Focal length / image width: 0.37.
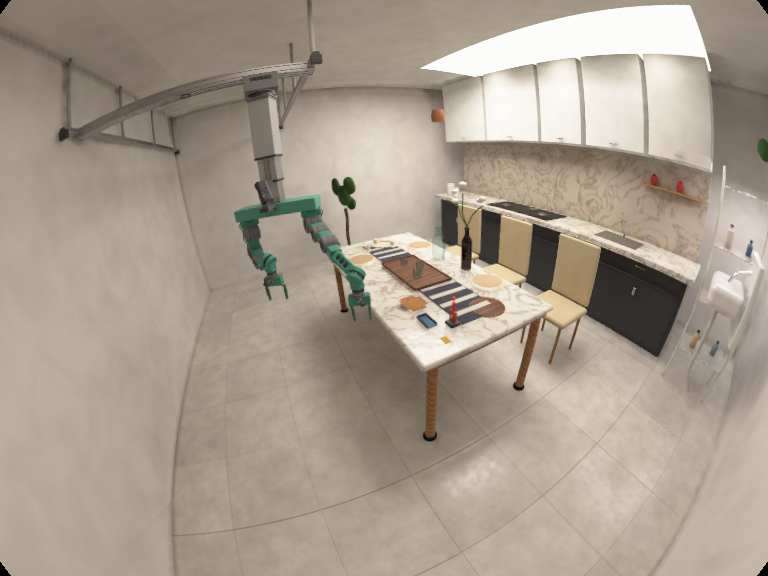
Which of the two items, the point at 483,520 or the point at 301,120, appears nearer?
the point at 483,520

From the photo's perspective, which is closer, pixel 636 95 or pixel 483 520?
pixel 483 520

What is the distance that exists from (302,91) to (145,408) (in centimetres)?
458.5

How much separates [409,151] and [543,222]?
2891mm

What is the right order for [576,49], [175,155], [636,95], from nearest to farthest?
[636,95] → [576,49] → [175,155]

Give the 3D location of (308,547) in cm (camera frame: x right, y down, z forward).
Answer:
(-42.3, 145.2, 108.0)

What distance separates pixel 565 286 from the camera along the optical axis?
2.269 metres

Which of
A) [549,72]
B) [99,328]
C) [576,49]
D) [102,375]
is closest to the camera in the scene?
[102,375]

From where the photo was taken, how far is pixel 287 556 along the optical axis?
3.324ft

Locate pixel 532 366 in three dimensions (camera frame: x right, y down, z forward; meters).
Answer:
(1.320, 0.698, 2.226)

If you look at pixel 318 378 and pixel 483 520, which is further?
pixel 318 378

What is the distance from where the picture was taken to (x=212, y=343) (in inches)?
115.60

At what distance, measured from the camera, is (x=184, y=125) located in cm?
307.3

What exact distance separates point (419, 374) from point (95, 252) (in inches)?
107.76

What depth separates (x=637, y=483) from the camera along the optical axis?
3.293ft

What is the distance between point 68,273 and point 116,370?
712 millimetres

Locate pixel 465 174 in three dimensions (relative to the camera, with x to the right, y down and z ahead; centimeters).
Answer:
(153.1, -213.2, 490.1)

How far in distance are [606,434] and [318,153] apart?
503.2cm

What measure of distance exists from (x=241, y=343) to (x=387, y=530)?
249.6 cm

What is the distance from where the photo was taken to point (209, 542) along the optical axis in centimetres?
99.6

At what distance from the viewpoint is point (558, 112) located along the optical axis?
2.400m

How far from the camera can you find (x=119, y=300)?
148.2 centimetres

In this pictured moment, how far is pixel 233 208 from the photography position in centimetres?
395.2
